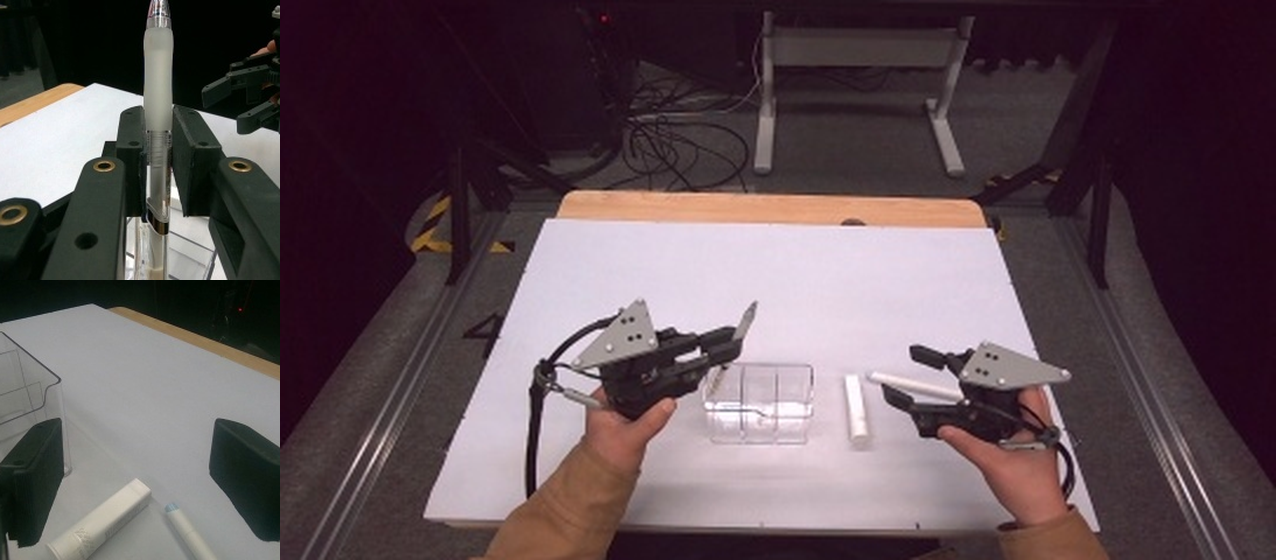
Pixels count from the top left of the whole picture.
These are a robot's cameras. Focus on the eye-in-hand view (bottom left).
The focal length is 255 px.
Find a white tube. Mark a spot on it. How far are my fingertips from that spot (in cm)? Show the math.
Where the fingertips would meet: at (129, 434), depth ~ 11.2 cm
White tube: at (101, 521), depth ~ 18.4 cm
Ahead = object depth - fingertip depth = 18.4 - 11.2 = 7.2 cm
Right of the fingertips ~ -1.4 cm
Down from the fingertips ~ 6.8 cm
Straight-line distance = sqrt(ahead**2 + right**2 + down**2) = sqrt(7.2**2 + (-1.4)**2 + 6.8**2) = 10.0 cm
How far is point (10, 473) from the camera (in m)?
0.063
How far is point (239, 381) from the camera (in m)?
0.379
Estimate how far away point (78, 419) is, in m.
0.309
